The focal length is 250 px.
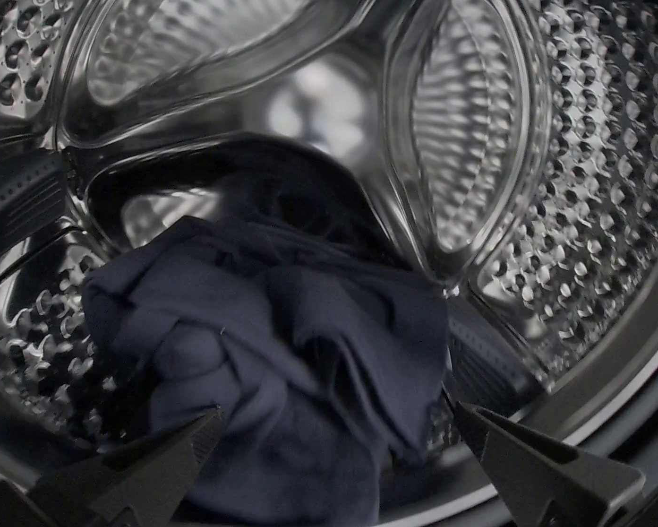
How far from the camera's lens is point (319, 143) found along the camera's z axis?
18.1 cm

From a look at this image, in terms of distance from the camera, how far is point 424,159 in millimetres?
213

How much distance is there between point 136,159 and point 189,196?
0.190 ft

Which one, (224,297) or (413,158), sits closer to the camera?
(224,297)

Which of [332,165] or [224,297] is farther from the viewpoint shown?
[332,165]

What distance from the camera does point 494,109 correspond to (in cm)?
21.2

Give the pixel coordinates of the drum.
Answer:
(619, 114)

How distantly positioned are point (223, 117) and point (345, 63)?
96mm

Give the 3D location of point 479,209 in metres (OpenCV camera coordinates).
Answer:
(0.183, -0.069, 0.270)

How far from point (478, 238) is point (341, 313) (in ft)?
0.86

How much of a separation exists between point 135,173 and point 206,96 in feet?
0.30

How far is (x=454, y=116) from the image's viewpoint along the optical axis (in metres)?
0.21

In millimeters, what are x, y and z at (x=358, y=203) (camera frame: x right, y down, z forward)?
(26, -54, 214)

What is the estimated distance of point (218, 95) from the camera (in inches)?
5.94

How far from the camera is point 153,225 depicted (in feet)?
0.70

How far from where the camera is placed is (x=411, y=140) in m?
0.20

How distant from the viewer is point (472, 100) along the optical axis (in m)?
0.20

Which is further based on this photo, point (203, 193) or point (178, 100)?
point (203, 193)
